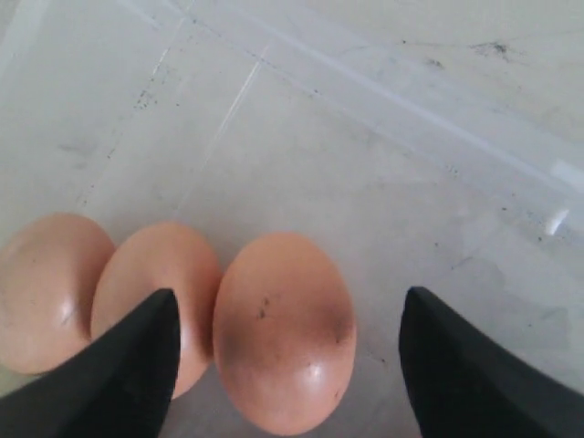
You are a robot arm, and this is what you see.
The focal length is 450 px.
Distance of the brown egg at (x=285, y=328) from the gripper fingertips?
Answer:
approx. 0.3 centimeters
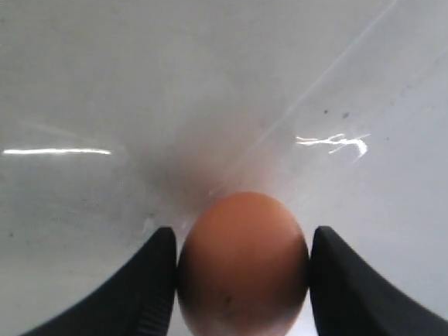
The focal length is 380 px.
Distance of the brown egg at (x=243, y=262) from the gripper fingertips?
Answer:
approx. 1.8 centimeters
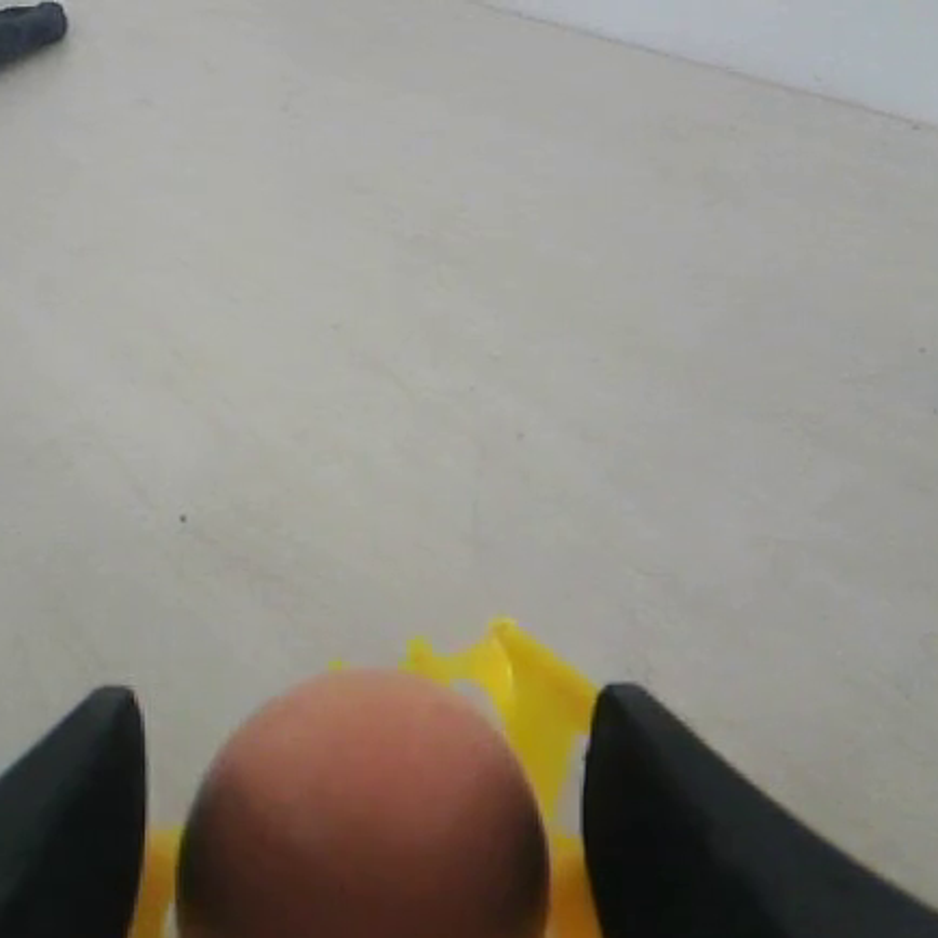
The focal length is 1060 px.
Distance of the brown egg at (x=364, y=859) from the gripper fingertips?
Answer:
approx. 1.9 centimeters
